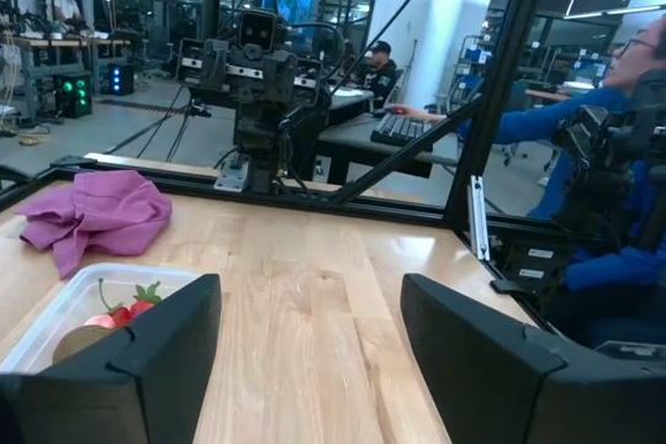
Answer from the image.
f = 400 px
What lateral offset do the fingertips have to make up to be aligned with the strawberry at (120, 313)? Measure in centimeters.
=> left by 15.6
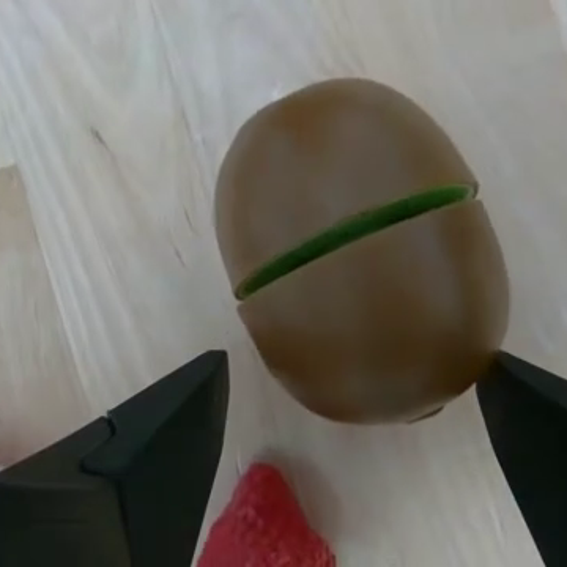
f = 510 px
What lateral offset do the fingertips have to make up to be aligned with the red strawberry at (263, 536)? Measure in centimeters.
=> left by 2.0
